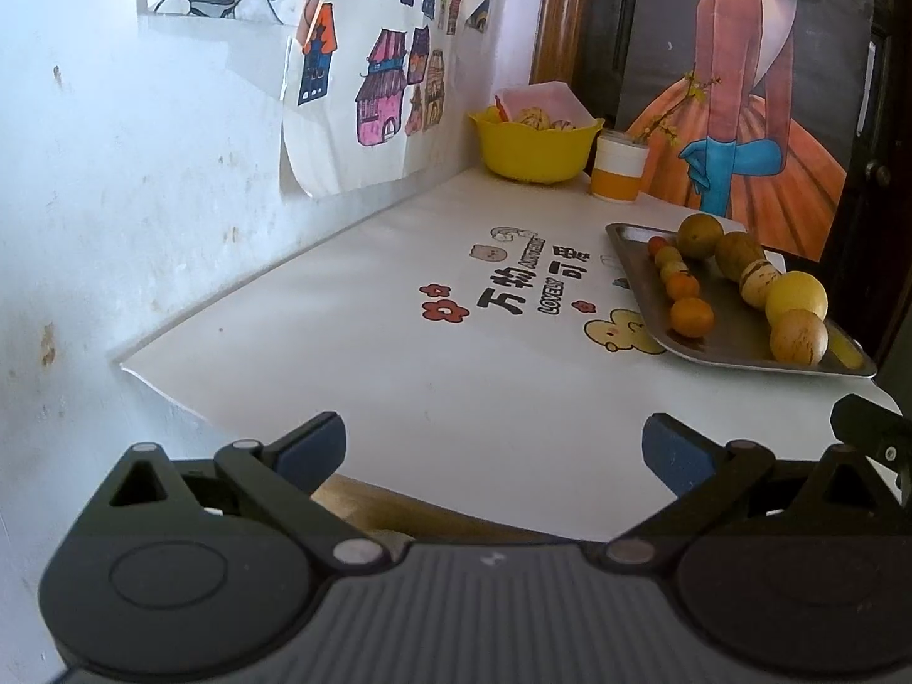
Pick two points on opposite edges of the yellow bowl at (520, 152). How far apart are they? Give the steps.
Actual size: about 16.8 cm
Opposite edges: (480, 140), (588, 154)
Apparent size = sqrt((588 - 480)^2 + (154 - 140)^2) = 109 px
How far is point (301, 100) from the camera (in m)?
0.30
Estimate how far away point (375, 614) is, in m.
0.04
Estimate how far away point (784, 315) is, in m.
0.29
